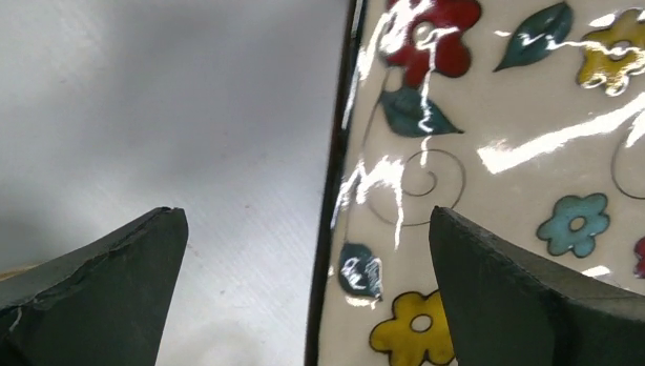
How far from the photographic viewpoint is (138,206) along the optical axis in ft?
0.990

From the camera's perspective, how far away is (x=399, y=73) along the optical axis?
6.69 inches

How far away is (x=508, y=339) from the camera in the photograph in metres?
0.093

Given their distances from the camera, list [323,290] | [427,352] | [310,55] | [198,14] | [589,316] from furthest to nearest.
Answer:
[310,55]
[198,14]
[427,352]
[323,290]
[589,316]

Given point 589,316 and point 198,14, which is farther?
point 198,14

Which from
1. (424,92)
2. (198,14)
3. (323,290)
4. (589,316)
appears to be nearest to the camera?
(589,316)

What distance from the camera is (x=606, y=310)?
6.9cm

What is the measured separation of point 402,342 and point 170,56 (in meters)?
0.216

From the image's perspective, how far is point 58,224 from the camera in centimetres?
27.4

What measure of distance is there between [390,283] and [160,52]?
197mm

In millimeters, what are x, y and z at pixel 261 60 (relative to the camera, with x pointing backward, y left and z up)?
(-322, 44, 88)

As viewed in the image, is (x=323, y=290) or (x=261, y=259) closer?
(x=323, y=290)

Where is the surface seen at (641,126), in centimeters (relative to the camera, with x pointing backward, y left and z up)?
(-20.1, -14.0, 2.5)

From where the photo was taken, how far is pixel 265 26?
318 millimetres

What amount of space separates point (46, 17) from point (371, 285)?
0.222 meters

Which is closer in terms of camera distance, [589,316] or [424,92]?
[589,316]

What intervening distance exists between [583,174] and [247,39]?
22.1 centimetres

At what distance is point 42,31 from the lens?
23.9 centimetres

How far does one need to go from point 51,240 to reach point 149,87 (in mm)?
111

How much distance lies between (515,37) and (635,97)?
2.56 inches

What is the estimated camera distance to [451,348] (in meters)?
0.227

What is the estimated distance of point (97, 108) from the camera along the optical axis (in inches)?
10.56

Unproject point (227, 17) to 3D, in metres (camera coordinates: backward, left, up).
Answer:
(-0.299, 0.064, 0.111)
